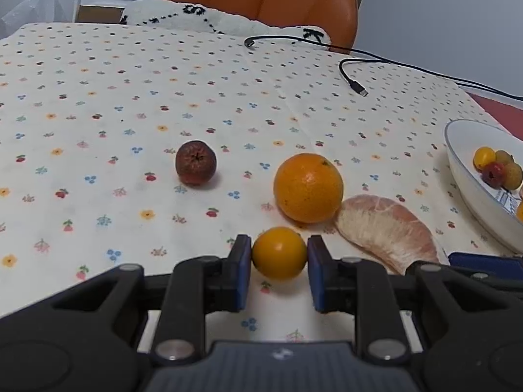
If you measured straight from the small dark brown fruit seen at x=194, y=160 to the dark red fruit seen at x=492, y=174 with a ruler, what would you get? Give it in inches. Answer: 10.9 inches or so.
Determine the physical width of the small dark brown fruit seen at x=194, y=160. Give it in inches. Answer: Just about 1.0 inches.
